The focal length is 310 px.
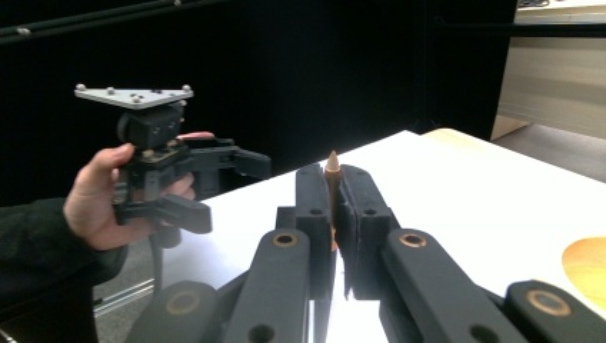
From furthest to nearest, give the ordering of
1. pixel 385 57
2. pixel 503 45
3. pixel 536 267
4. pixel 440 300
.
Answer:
1. pixel 385 57
2. pixel 503 45
3. pixel 536 267
4. pixel 440 300

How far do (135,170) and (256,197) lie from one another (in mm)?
268

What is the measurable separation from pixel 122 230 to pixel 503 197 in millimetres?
463

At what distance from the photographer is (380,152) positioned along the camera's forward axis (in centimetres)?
57.9

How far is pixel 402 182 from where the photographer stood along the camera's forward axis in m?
0.483

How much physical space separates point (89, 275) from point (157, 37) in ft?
2.735

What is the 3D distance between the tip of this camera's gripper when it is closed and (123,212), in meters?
0.178

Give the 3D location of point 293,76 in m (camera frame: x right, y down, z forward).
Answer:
(-0.031, -0.362, 1.177)

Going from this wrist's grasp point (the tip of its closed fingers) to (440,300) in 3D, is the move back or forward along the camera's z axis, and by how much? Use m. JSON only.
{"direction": "back", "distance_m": 0.059}

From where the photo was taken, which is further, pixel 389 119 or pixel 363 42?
pixel 389 119

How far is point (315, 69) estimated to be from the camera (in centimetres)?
120.4

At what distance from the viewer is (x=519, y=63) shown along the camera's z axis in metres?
1.439

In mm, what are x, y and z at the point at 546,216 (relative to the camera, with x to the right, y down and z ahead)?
(291, 53, 365)

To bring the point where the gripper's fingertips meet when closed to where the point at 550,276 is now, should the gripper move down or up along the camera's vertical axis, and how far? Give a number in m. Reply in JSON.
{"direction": "down", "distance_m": 0.058}

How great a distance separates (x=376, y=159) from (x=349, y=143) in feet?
2.793

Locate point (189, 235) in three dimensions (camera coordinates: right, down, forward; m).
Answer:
(-0.169, 0.095, 0.466)

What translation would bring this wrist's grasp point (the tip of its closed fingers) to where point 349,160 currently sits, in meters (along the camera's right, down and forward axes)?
(0.079, -0.029, 0.464)

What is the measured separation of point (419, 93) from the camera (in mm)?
1435

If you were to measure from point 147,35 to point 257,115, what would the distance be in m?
0.433

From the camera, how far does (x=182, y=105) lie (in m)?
0.298

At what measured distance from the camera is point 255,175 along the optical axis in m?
0.320

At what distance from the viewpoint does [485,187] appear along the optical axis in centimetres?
43.4

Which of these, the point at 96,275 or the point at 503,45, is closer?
the point at 96,275

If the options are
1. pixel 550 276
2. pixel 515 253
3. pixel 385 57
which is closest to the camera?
pixel 550 276

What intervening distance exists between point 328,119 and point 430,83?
51.4cm

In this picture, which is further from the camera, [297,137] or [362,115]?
[362,115]

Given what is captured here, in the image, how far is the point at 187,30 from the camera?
0.980m
